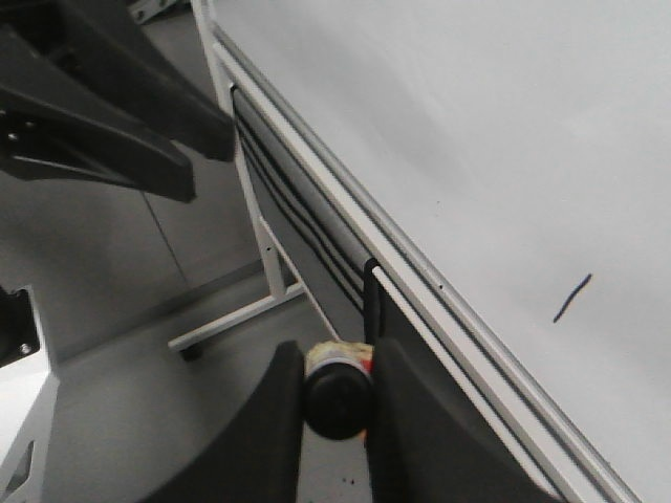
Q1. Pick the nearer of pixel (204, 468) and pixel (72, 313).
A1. pixel (204, 468)

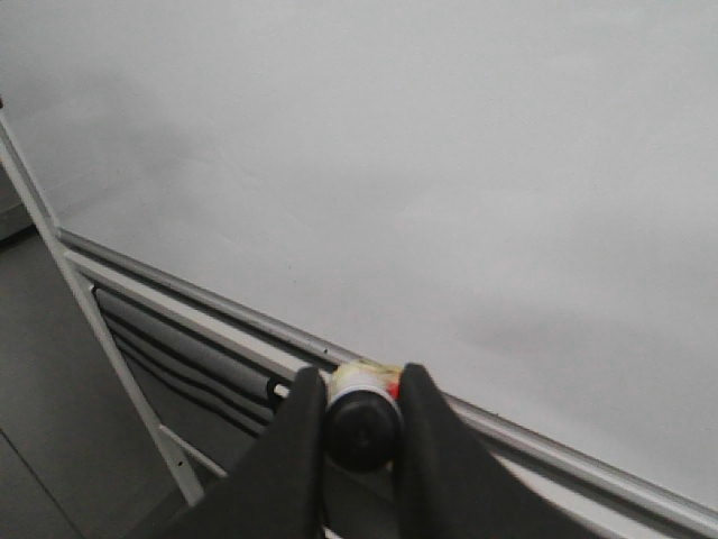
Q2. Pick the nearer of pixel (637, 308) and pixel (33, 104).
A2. pixel (637, 308)

